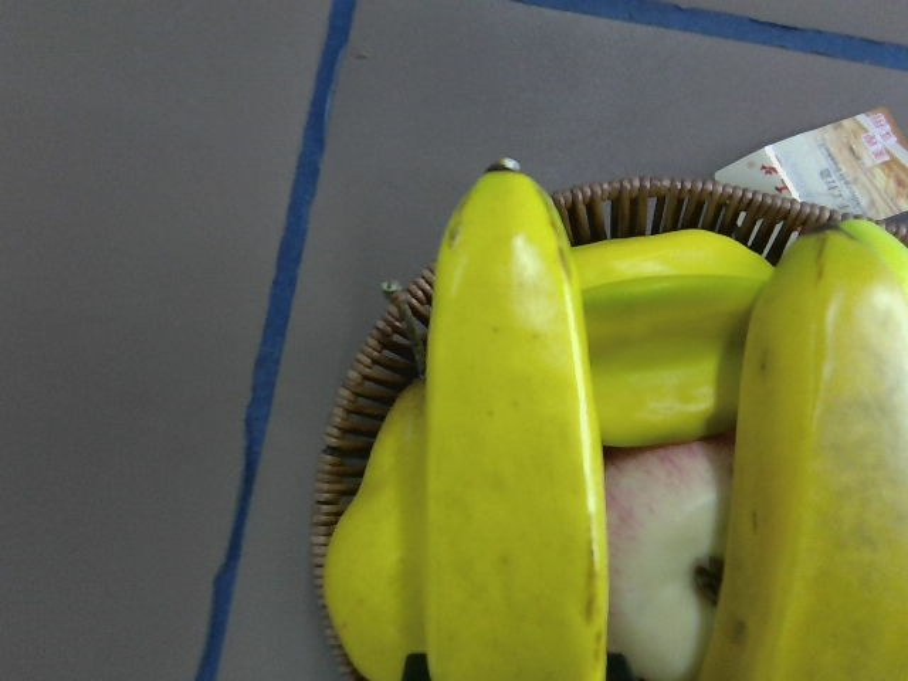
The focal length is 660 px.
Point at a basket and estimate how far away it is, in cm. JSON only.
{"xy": [632, 206], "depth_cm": 21.8}
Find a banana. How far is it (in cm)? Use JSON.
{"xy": [515, 517], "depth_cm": 12.8}
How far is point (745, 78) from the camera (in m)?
0.258
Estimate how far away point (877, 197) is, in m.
0.246
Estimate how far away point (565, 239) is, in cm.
14.9
